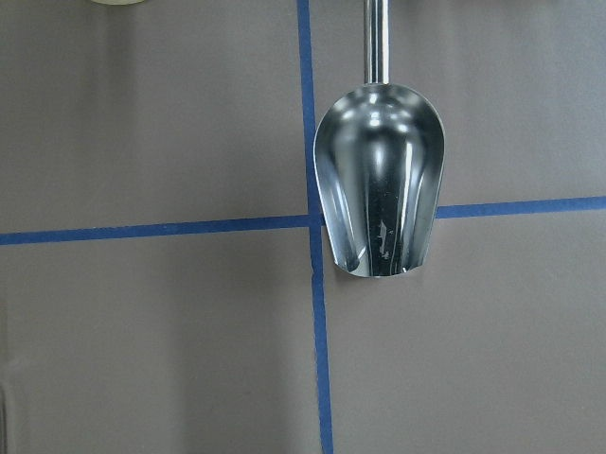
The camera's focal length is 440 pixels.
Question: Tell me the distance from the camera to pixel column 360, row 216. Roughly is fine.
Answer: Around 34 centimeters.

Question: Could you estimate how far pixel column 226, row 269 is from the camera? Roughly is fine.
Answer: Around 37 centimeters.

Question: How far away from the viewer does pixel column 429, row 85 sit? Roughly is fine.
Answer: Around 37 centimeters.

